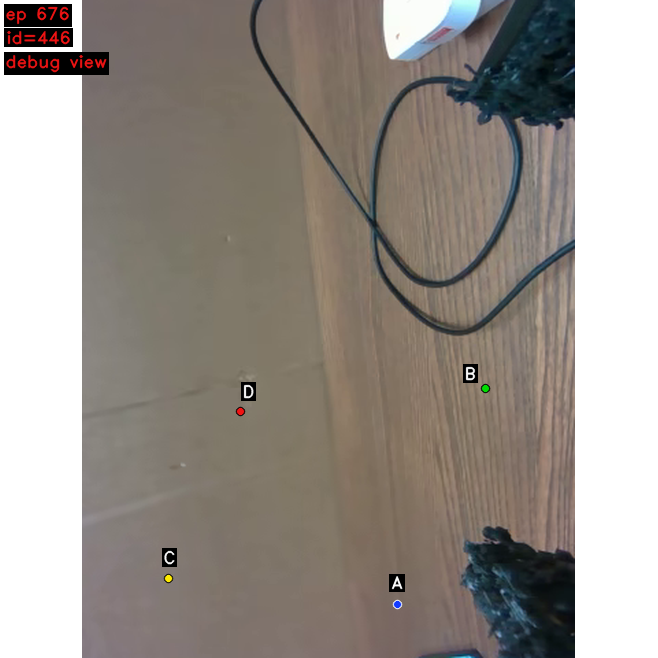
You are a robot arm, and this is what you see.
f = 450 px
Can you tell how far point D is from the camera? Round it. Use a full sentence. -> Seen from the camera, point D lies at a depth of 63 centimetres.
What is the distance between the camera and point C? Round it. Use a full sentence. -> The camera is separated from point C by 62 centimetres.
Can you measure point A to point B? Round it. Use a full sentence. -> The distance separating point A and point B is roughly 39 centimetres.
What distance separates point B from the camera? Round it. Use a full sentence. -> By my estimate, point B is 37 centimetres from the camera.
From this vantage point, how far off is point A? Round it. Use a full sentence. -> The camera is separated from point A by 59 centimetres.
